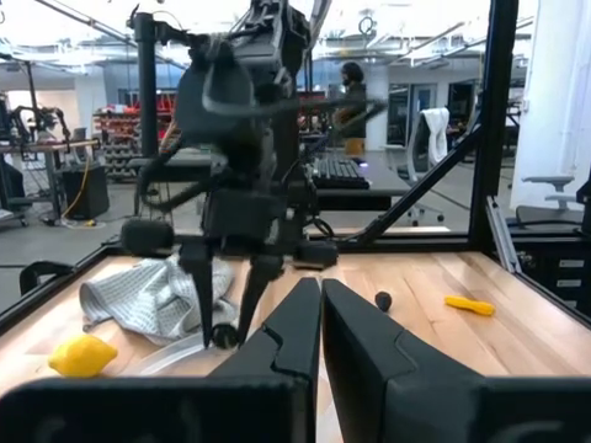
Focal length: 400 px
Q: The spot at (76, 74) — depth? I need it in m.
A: 4.661 m
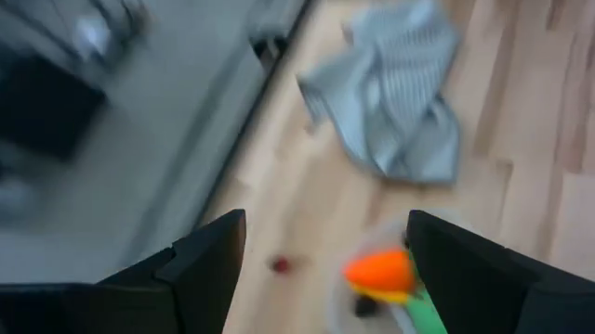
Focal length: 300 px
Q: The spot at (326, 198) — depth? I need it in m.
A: 0.455 m
